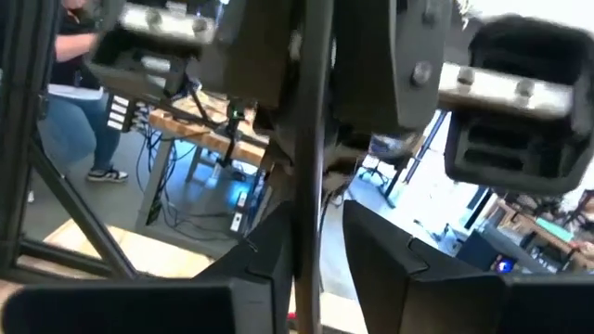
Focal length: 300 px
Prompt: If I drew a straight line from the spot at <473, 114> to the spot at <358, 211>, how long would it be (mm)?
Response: 60

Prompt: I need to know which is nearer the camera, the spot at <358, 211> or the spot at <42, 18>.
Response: spot at <358, 211>

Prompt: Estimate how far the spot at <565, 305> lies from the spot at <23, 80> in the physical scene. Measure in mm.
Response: 498

